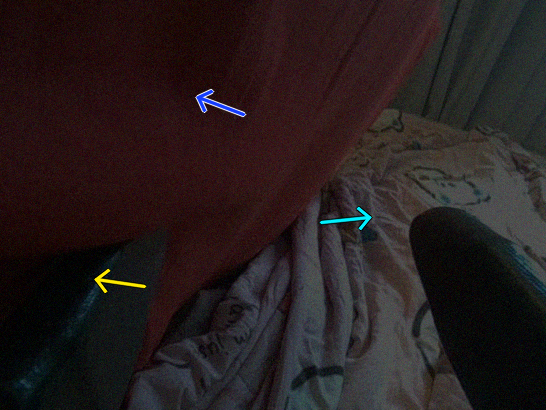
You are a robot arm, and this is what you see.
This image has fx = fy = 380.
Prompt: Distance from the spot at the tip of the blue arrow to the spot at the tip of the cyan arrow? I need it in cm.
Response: 69.4

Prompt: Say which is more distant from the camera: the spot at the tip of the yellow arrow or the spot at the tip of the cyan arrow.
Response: spot at the tip of the cyan arrow

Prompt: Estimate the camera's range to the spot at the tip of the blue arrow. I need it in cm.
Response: 6.8

